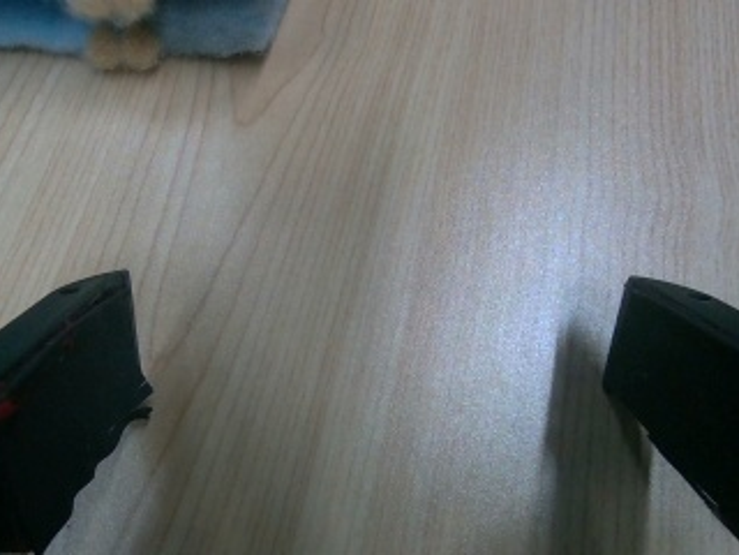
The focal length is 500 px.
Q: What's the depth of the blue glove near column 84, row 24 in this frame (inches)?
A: 4.7
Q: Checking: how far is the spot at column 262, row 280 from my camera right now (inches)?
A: 4.1
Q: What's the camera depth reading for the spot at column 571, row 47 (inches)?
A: 5.2
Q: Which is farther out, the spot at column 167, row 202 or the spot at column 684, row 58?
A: spot at column 684, row 58
